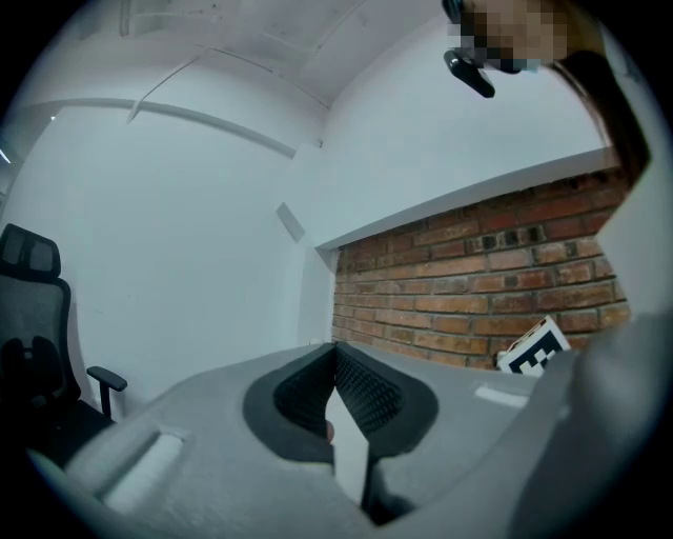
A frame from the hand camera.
the surface at 237,210 vs the surface at 462,310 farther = surface at 237,210
the surface at 221,168 observed depth (m) = 0.707
Distance (the surface at 237,210, the surface at 413,285) (m) = 0.929
